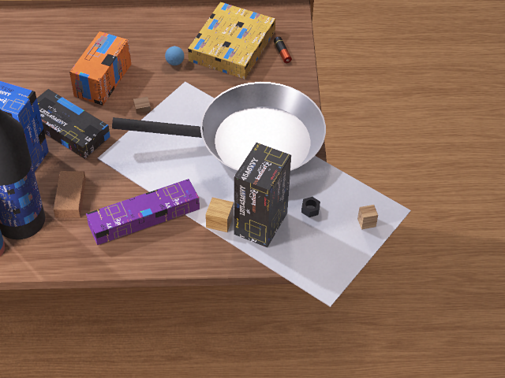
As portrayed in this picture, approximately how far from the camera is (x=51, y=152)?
1.88m

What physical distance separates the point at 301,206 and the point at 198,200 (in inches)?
7.44

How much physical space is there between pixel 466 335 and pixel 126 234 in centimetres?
118.1

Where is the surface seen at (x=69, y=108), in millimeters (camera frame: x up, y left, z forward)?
(158, 358, 1910)

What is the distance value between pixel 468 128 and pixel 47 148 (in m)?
1.58

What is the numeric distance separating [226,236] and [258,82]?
35.5cm

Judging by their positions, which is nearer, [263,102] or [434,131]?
[263,102]

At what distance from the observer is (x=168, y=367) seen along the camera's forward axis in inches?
98.70

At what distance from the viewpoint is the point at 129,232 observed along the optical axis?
69.19 inches

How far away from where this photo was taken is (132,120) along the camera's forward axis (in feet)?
6.04

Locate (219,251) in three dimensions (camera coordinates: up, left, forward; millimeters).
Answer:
(-112, 58, 1744)

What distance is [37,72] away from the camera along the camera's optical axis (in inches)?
79.53

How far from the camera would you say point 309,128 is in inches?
75.39

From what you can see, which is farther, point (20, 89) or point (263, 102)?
point (263, 102)

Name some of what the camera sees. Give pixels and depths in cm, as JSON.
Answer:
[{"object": "cube", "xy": [219, 214], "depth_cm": 174.2}, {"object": "box", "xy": [143, 211], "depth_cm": 174.8}]

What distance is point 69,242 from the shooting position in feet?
5.75

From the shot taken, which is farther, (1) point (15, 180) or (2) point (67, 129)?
(2) point (67, 129)

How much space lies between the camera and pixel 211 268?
1721 millimetres
